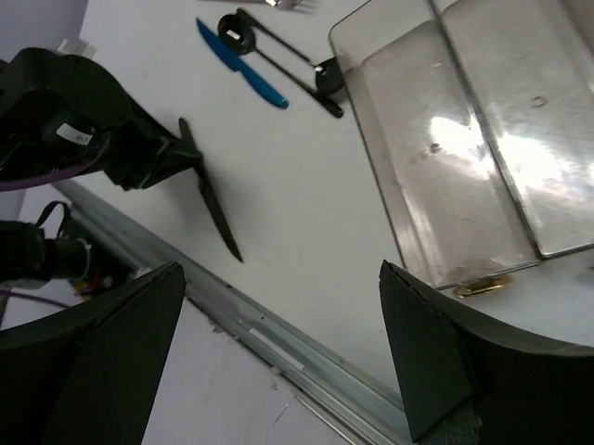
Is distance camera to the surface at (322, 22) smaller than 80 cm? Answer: Yes.
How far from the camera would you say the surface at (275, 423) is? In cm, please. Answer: About 36.5 cm.
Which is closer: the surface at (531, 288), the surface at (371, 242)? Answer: The surface at (531, 288).
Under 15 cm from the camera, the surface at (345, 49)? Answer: No.
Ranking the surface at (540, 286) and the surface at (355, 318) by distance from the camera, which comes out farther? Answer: The surface at (355, 318).
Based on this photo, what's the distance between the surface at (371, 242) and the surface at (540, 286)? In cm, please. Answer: About 13.1 cm.
